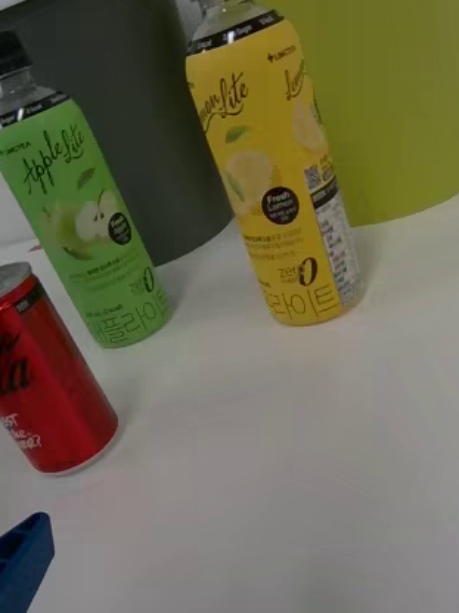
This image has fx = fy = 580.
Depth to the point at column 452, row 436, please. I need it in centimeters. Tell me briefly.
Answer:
Maybe 23.8 cm.
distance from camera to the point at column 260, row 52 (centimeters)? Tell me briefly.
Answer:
About 29.2 cm.
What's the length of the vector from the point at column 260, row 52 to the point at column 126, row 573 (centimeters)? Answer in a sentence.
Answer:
I get 24.9 cm.
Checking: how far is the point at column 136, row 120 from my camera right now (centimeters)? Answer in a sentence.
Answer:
It's 49.3 cm away.
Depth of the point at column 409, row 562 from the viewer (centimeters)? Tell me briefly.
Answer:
19.4 cm from the camera.
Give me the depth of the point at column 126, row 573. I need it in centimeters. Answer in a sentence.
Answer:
It's roughly 23.6 cm from the lens.
